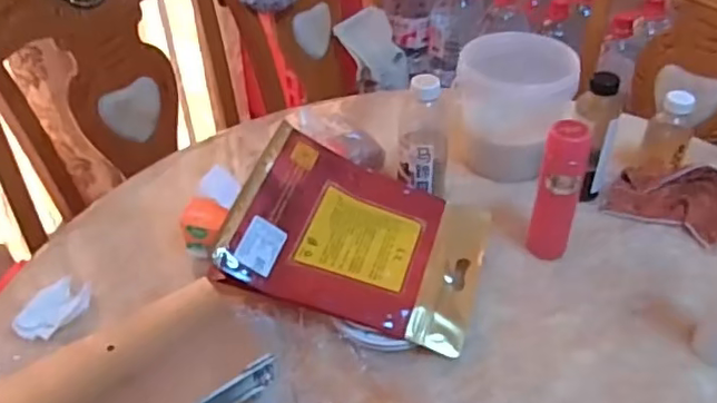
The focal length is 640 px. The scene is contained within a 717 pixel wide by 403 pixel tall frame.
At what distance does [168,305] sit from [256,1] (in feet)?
2.567

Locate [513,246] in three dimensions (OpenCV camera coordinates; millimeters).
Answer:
(222, 65, 920)

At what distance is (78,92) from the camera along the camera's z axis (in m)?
1.244

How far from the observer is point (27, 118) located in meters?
1.118

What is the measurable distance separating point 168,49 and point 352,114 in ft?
2.740

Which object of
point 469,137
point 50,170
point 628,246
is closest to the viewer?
point 628,246

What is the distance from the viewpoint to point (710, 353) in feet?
2.565

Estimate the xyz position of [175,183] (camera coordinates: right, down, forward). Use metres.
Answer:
(-0.312, -0.031, 1.096)

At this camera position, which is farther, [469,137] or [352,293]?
[469,137]

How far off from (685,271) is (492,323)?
0.285m

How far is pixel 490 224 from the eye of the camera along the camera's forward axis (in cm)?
93.6

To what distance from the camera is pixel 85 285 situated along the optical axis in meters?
0.862

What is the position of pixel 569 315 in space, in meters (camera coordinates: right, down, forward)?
(0.277, 0.150, 0.843)

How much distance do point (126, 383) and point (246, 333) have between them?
0.150 metres

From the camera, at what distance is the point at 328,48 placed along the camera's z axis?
1613mm

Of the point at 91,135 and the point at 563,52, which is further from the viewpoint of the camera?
the point at 91,135

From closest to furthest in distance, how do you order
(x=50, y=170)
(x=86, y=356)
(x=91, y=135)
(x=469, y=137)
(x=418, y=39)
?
(x=86, y=356) → (x=469, y=137) → (x=50, y=170) → (x=91, y=135) → (x=418, y=39)

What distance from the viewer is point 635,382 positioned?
0.760 metres

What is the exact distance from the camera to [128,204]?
1051 mm

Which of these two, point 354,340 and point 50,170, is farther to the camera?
point 50,170

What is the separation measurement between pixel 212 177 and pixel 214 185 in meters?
0.012

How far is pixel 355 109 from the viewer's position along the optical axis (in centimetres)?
124.0

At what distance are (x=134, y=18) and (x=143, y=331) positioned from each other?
733mm
